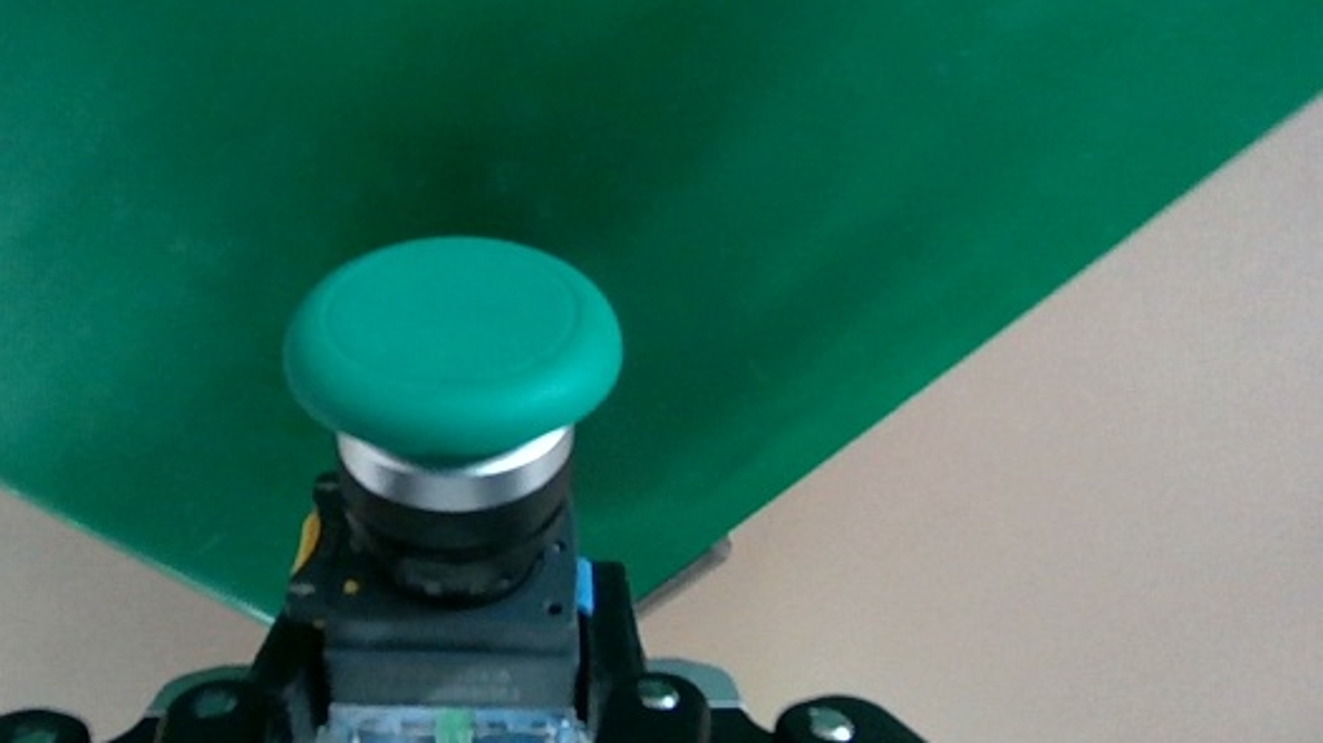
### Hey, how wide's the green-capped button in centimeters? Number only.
3.7

